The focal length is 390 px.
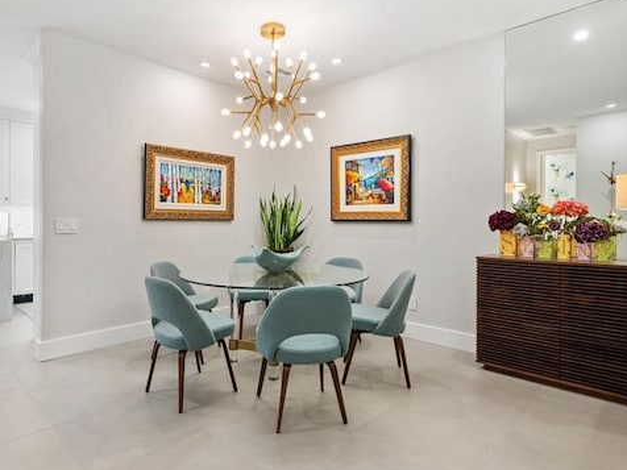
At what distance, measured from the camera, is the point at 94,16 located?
279cm

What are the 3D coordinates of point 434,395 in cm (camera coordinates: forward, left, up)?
(262, -77, -104)

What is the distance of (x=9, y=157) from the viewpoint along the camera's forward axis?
16.3ft

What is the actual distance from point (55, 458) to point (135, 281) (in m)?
2.03

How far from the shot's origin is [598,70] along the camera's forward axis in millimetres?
3038

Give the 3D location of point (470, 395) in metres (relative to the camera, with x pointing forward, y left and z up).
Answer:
(2.65, -1.01, -1.04)

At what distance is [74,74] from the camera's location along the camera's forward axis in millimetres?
3102

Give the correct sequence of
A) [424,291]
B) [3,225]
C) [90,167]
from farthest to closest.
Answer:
[3,225] → [424,291] → [90,167]

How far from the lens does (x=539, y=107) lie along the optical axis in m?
3.26

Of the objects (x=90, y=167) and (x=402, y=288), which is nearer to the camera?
(x=402, y=288)

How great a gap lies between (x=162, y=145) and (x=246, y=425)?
110 inches

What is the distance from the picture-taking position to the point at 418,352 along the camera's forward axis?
11.5 feet

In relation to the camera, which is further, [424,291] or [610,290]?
[424,291]

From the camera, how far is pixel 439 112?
371 cm

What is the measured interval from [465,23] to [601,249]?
6.39 ft

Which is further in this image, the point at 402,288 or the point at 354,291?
the point at 354,291

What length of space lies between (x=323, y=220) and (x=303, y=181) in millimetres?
560

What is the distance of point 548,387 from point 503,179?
1.60m

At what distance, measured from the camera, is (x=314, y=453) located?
189 centimetres

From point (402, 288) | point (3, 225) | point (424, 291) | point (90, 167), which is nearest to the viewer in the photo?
point (402, 288)

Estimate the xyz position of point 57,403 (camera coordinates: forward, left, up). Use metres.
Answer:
(2.25, 1.59, -1.04)

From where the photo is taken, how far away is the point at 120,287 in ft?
11.4

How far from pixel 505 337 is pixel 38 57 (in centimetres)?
436
